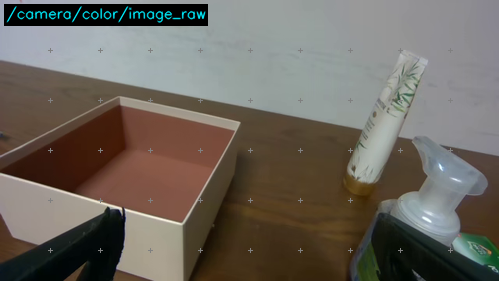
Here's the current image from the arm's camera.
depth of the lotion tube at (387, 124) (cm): 32.1
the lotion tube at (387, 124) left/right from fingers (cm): 17.7 right
